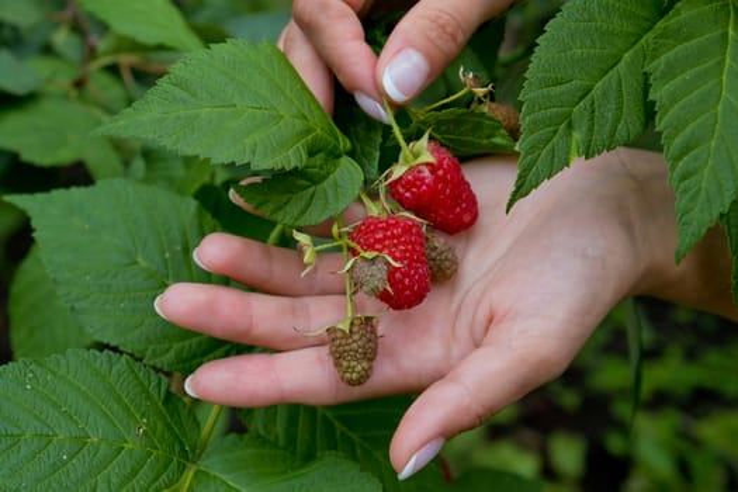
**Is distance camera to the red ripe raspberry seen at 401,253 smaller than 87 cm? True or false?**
true

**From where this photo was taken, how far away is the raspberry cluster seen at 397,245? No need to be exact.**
39 cm

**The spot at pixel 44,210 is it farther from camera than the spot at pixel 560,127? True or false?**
true

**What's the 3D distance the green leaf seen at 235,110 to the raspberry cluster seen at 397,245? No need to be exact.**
6 cm

